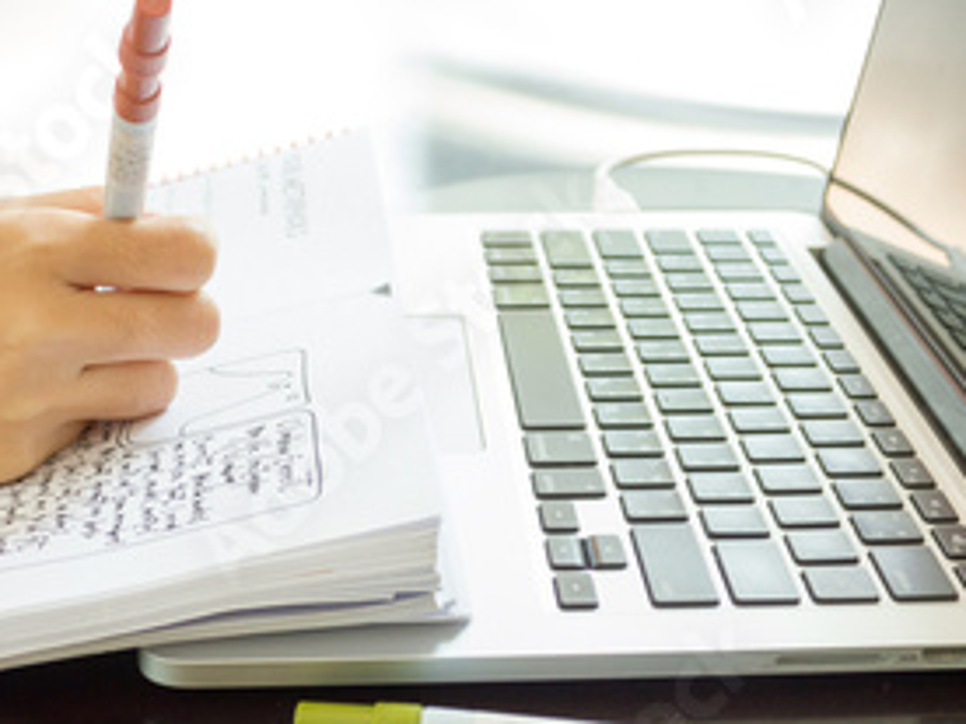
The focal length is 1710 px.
Prompt: How big is the depth gap between the laptop keyboard @ (x=708, y=428) and the spot at (x=712, y=701)? Answer in a sentence.
Response: The laptop keyboard @ (x=708, y=428) is more remote from the camera than the spot at (x=712, y=701) by 7.8 cm.

Prompt: Is it more than 30 cm from the camera to the laptop key @ (x=540, y=372)? Answer yes or no.
Response: yes

Prompt: In this image, which is closer: the spot at (x=810, y=487) or the spot at (x=453, y=655)? Answer in a sentence.
Response: Of the spot at (x=810, y=487) and the spot at (x=453, y=655), the camera is closer to the spot at (x=453, y=655).

Prompt: Where along the depth axis is the spot at (x=15, y=396), counting from the camera? Answer in a sentence.
Response: The distance between the lens and the spot at (x=15, y=396) is 41.0 cm.

